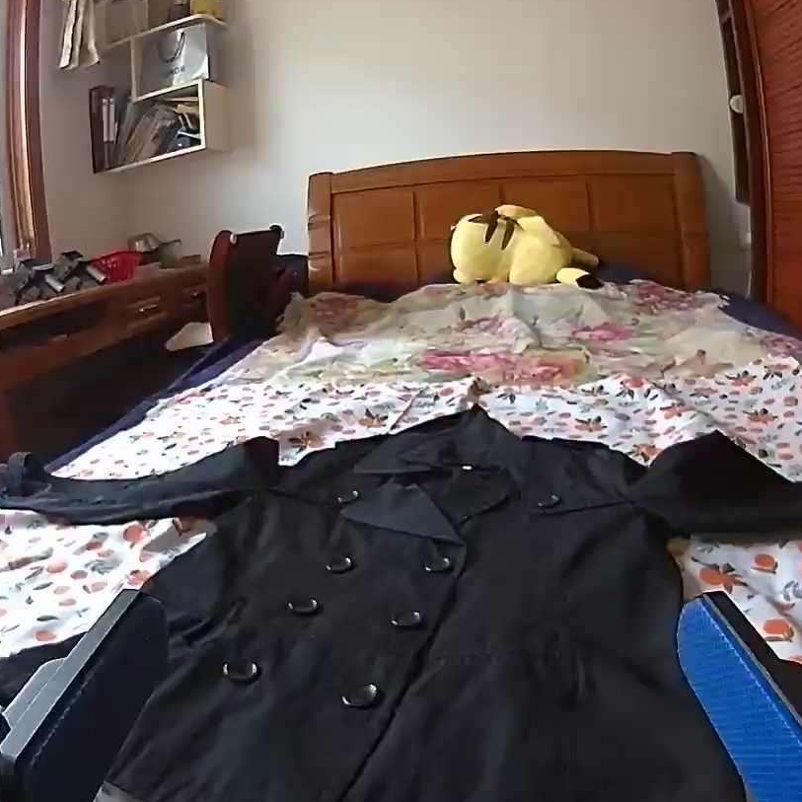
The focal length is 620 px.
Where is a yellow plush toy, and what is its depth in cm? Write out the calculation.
Position in the image: (512, 246)
Edge pixels: (450, 243), (573, 247)
Apparent span = √((573 - 450)² + (247 - 243)²) = 123 px
True span ≈ 41.4 cm
Depth = focal length · true span / apparent span = 620 · 41.4 / 123 = 208.7 cm
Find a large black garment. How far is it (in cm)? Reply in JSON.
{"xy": [418, 673], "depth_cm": 30.5}
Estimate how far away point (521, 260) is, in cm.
198.5
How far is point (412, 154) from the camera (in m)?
2.204
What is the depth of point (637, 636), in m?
0.315
